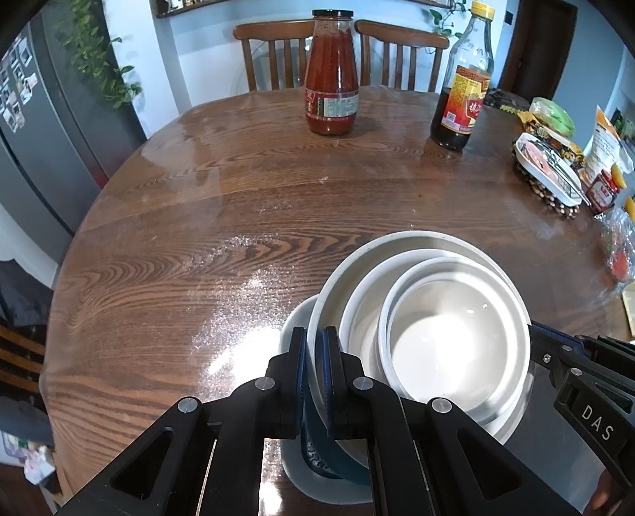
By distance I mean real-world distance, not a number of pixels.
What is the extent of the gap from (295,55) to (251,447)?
121.4cm

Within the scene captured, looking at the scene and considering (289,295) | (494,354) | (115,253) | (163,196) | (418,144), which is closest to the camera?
(494,354)

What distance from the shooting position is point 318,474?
117 mm

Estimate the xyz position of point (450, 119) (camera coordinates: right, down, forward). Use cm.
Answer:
(18.4, -19.5, 27.9)

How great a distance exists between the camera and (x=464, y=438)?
0.160ft

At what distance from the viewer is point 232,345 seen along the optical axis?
17.8 cm

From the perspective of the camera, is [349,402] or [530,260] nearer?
[349,402]

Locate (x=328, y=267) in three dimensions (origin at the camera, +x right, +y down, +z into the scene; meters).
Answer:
(0.009, 0.008, 0.214)

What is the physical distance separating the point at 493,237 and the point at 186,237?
32.9 centimetres

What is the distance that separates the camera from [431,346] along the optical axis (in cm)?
13.4

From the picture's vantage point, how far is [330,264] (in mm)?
216

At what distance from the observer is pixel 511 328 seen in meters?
0.11

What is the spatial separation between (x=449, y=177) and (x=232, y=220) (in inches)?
10.54

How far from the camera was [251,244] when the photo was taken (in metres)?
0.23

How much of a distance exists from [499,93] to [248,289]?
297.5 cm

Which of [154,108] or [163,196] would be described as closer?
[163,196]

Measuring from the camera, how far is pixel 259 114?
0.37 m

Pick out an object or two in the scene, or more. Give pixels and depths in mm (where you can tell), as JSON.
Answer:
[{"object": "tomato sauce jar", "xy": [331, 74], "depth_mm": 248}, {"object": "round wooden table", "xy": [197, 234], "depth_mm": 235}, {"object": "dark vinegar bottle", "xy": [464, 78], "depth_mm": 220}, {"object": "white plate", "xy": [286, 335]}, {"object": "fridge", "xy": [32, 131]}, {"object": "beaded trivet", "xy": [543, 193]}]
